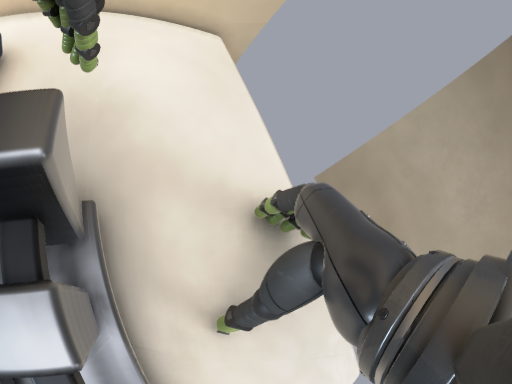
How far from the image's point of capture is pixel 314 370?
0.174m

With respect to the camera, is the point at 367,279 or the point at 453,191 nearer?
the point at 367,279

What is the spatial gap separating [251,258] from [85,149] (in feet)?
0.609

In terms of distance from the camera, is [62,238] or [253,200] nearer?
[62,238]

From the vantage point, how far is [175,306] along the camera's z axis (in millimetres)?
140

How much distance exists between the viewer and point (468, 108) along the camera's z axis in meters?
0.919

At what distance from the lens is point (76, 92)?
0.155 metres

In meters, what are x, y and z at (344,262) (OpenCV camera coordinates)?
(0.034, 0.027, 0.075)

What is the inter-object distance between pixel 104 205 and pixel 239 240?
4.94 inches

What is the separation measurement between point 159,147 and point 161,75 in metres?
0.123

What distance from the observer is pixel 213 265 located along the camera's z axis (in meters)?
0.175

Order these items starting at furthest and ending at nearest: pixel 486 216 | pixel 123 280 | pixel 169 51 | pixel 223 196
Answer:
pixel 486 216 > pixel 169 51 > pixel 223 196 > pixel 123 280

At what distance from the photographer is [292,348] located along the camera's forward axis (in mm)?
175

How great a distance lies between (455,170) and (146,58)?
179.8 cm

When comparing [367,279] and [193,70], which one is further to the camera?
[193,70]

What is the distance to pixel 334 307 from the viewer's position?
73 mm

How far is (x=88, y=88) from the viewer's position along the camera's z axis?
0.166m

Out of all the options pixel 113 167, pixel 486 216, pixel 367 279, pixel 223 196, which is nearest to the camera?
pixel 367 279

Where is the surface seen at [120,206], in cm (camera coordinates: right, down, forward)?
(-10.8, 1.2, 14.9)

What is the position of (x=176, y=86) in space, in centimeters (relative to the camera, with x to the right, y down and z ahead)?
(-10.4, -13.7, 24.5)

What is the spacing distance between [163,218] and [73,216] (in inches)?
3.81

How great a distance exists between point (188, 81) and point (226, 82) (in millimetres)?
72

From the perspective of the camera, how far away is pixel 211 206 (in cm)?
20.1
